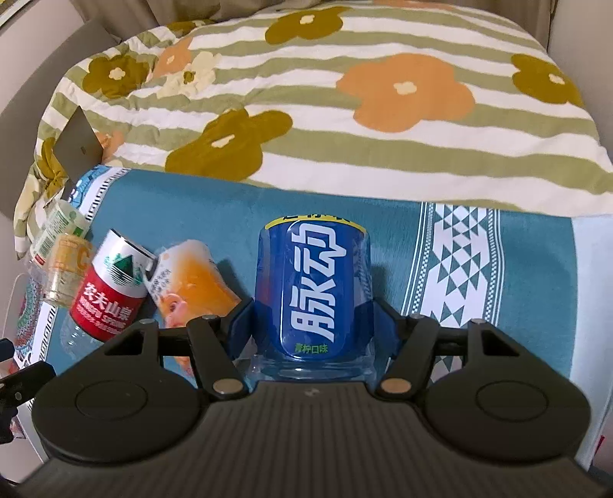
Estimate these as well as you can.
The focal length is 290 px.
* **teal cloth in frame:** Yes.
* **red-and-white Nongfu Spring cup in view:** Yes.
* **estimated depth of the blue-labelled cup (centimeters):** 11.5
